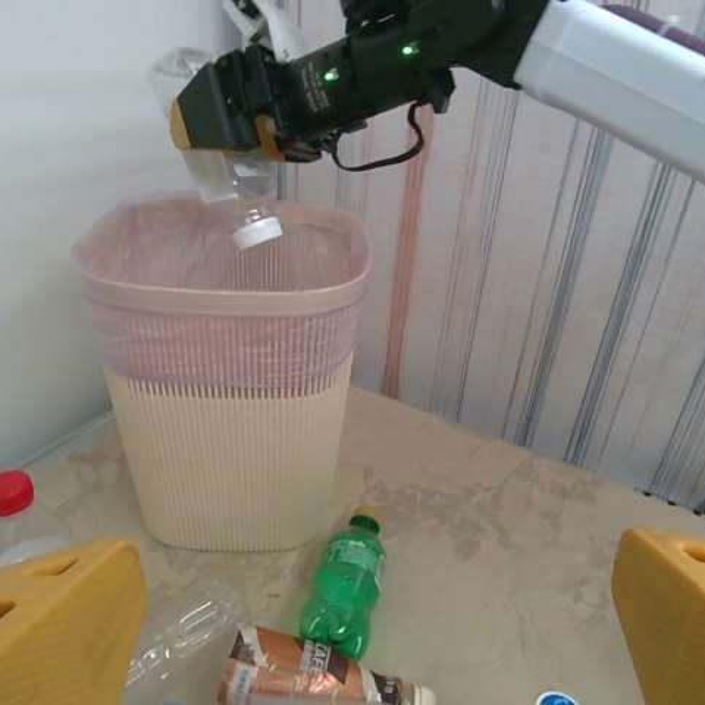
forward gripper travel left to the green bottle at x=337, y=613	263mm
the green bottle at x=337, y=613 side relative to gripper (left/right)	Left
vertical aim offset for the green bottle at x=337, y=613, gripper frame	Down: 338mm
